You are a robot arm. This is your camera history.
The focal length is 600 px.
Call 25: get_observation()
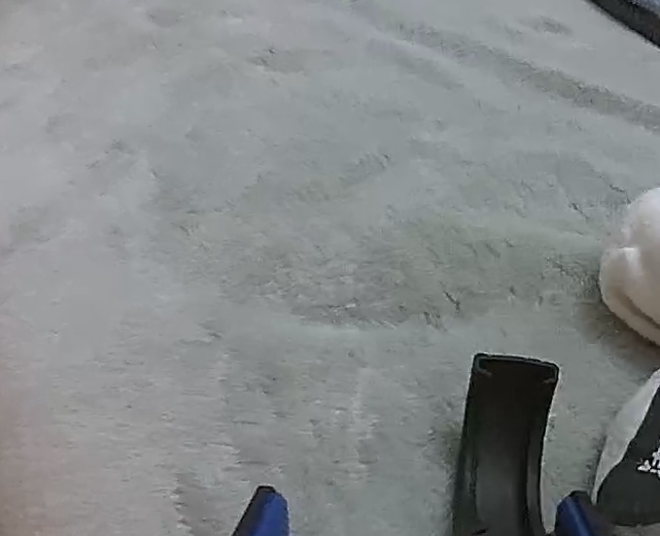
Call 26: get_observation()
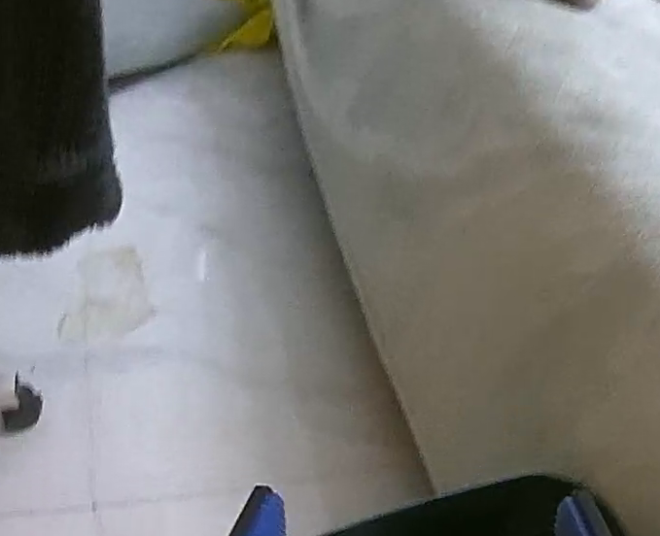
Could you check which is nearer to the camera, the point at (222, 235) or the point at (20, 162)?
the point at (20, 162)
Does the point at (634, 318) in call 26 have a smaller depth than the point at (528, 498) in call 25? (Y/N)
N
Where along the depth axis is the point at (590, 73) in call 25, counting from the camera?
33.0 centimeters
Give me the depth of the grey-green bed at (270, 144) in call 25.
23.1 centimeters
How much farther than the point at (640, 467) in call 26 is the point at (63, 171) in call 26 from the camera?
5.3 centimeters
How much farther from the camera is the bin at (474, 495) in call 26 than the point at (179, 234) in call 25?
11.1 centimeters
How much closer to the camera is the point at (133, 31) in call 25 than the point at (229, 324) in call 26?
40.8 centimeters
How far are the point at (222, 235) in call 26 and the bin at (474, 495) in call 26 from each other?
60.2 centimeters
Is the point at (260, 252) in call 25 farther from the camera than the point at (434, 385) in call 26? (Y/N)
N
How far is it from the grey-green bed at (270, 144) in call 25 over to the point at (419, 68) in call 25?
10.9 centimeters
